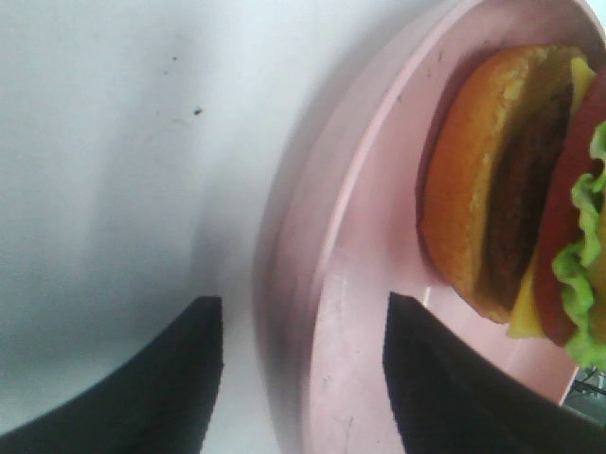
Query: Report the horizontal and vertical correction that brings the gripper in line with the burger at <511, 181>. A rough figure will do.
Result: Right 6 cm, up 3 cm
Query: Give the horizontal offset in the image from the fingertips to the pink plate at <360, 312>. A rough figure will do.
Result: Right 2 cm
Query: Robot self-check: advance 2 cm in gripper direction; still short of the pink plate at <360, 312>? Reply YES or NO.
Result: YES
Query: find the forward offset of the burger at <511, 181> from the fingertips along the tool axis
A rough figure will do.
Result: 4 cm
